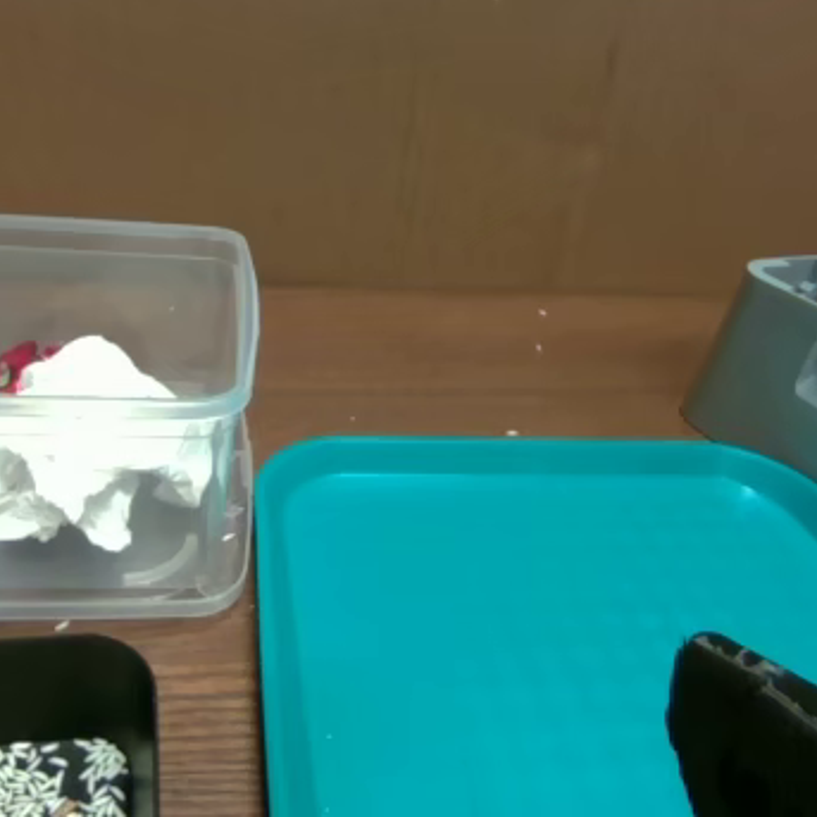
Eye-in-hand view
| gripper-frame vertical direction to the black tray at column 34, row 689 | down |
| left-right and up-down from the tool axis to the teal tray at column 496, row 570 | right by 0.087 m, then down by 0.156 m |
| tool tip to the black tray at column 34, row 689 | 0.193 m |
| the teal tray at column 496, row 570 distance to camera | 0.352 m |
